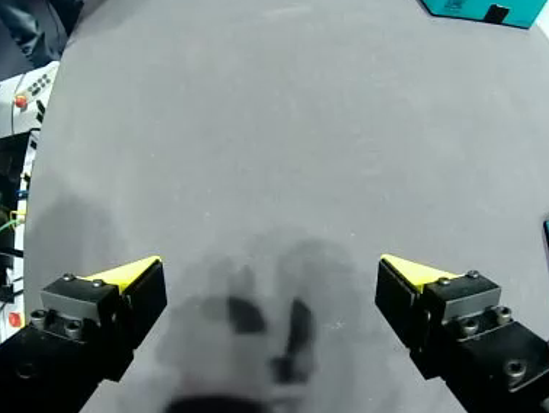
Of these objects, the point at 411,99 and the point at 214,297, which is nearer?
the point at 214,297

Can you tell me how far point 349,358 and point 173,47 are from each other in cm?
41.4

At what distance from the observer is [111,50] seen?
0.35 meters

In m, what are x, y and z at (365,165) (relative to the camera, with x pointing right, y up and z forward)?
(0.094, 0.041, 0.309)

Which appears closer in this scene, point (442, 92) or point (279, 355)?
point (279, 355)

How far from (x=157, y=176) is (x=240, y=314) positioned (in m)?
0.16

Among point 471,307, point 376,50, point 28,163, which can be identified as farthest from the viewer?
point 28,163

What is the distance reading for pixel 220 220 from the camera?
11.34 inches

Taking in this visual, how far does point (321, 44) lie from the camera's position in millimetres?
359

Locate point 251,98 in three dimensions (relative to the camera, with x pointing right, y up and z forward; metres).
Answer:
(-0.025, 0.121, 0.329)

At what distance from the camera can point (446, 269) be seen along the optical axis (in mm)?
277

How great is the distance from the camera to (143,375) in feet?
0.78

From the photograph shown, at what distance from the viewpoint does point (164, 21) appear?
0.37 meters

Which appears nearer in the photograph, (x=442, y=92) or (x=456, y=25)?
(x=442, y=92)

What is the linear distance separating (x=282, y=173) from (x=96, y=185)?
0.656 ft

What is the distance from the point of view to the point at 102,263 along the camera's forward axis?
0.27 m

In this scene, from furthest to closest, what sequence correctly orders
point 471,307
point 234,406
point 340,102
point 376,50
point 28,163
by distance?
point 28,163, point 376,50, point 340,102, point 234,406, point 471,307

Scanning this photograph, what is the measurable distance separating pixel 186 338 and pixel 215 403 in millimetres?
68

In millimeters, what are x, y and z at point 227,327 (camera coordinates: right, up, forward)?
(-41, -109, 258)

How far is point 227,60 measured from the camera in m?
0.35

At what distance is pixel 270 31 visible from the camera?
36.4cm

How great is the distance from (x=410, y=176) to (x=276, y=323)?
0.655ft

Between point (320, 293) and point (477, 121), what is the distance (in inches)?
11.61
